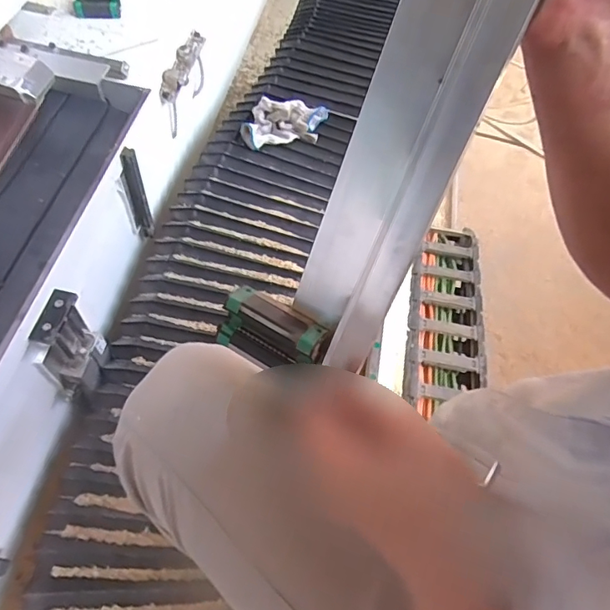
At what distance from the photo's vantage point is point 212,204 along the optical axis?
35.65 inches

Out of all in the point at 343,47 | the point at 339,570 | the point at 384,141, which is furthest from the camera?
the point at 343,47

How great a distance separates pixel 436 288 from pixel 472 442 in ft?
2.640

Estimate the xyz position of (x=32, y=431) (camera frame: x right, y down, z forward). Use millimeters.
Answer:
(-415, 193, 738)

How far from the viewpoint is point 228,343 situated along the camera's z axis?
0.362 metres

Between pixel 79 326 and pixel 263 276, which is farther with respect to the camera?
pixel 263 276

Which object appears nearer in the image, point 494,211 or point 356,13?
point 356,13

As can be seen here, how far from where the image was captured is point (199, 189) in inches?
36.43

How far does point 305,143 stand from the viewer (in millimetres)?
996

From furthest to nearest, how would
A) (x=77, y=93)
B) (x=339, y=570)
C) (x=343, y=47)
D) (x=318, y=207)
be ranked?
(x=343, y=47)
(x=318, y=207)
(x=77, y=93)
(x=339, y=570)

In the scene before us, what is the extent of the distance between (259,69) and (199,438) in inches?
49.17

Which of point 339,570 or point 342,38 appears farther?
point 342,38

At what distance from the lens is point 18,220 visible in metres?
0.644

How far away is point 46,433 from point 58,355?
0.153 metres

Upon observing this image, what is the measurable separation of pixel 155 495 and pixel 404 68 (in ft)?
1.761

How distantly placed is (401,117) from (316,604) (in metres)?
0.562

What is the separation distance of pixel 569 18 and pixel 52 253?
608mm

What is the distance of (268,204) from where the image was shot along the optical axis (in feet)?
3.045

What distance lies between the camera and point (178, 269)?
0.839 m

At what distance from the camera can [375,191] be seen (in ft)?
2.421

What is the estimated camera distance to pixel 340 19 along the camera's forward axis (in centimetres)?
122.1

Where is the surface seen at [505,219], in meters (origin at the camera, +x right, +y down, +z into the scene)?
(0.771, -0.332, 1.845)

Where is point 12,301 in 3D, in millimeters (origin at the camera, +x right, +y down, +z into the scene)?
(-356, -5, 584)
